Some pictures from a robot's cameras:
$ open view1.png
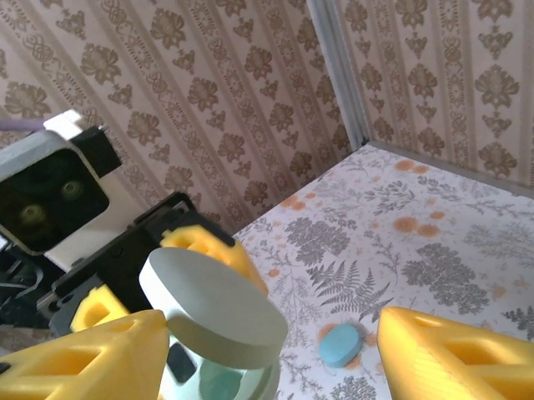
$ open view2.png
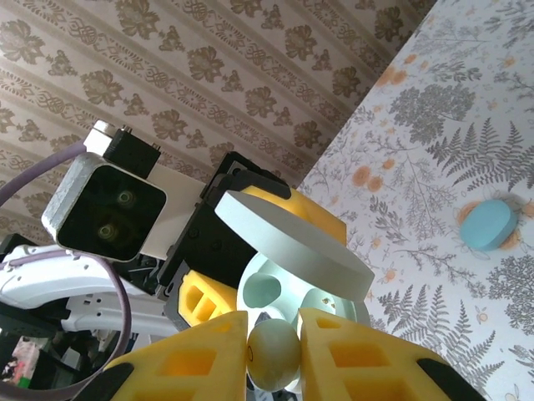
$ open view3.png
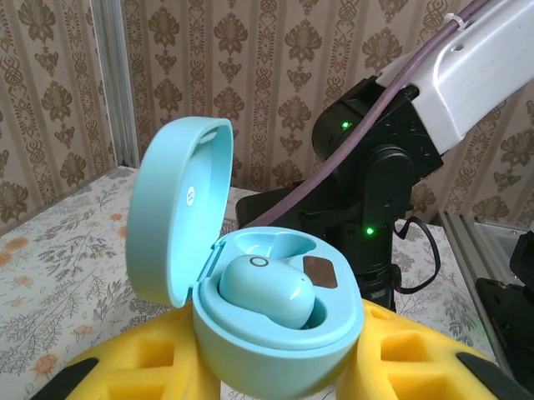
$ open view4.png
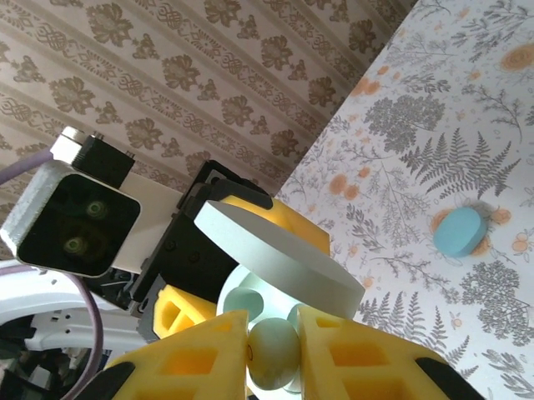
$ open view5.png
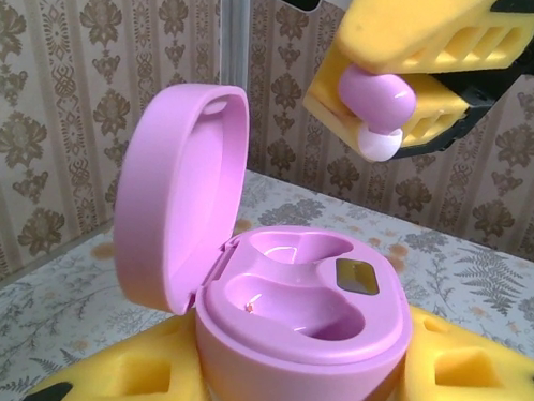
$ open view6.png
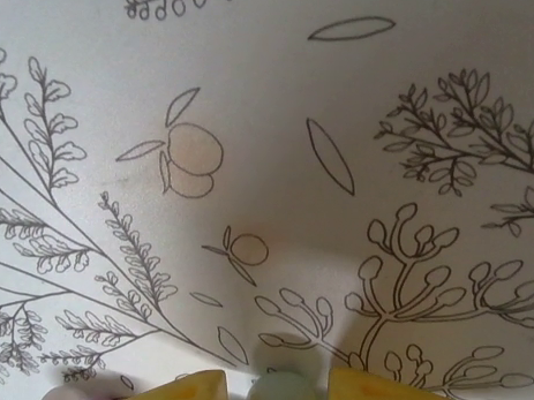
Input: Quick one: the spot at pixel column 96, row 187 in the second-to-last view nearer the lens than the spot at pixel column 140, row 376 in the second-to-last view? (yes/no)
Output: no
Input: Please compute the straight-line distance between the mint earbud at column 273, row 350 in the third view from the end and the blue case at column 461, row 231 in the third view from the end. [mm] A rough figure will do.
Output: Looks like 349 mm.
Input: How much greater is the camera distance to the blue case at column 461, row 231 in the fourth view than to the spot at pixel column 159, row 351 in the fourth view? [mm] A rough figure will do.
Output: The gap is 292 mm.
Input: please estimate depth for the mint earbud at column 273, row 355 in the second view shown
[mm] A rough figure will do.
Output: 82 mm from the camera.
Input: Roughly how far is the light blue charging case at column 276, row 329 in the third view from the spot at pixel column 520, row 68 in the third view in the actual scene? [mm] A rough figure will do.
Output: roughly 235 mm
